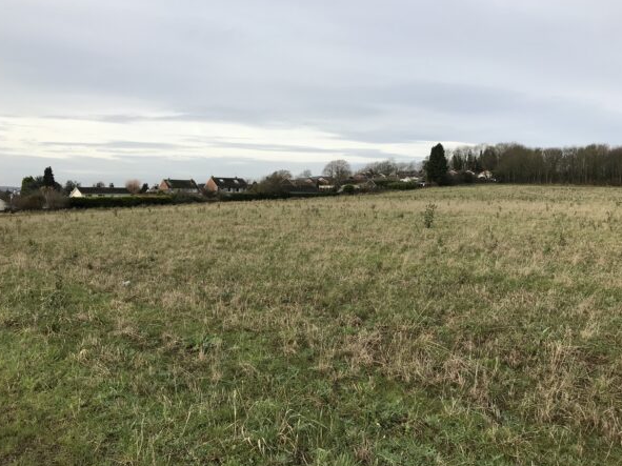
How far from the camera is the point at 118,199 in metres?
48.1

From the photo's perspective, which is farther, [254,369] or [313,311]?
[313,311]

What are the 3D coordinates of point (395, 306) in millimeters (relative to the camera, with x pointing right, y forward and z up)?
(1596, 7896, -1398)

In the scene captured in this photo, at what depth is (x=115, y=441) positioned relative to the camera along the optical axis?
4.14 metres

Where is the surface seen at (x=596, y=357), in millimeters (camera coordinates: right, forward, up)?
(3951, 5752, -1721)

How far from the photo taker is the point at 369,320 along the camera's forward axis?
7329 mm

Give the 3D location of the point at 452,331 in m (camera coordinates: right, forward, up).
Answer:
(2.26, 6.68, -1.59)

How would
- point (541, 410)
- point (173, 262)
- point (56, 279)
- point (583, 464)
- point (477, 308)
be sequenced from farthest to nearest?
point (173, 262)
point (56, 279)
point (477, 308)
point (541, 410)
point (583, 464)

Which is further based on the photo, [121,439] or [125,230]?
[125,230]

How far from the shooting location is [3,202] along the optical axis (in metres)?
78.6

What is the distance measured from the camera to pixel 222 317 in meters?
7.47

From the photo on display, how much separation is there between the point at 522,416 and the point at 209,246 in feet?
40.2

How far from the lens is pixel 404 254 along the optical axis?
509 inches

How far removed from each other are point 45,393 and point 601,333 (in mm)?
7755

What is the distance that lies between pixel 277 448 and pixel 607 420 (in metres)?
3.43

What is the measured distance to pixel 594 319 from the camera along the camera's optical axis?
7013 mm

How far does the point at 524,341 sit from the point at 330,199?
135 ft

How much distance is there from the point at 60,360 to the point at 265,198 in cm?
4980

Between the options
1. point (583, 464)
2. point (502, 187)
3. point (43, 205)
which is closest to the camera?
point (583, 464)

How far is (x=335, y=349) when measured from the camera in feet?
19.6

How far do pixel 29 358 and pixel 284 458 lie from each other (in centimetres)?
428

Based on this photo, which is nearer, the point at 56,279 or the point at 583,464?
the point at 583,464

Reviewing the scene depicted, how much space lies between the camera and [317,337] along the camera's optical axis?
6.48m
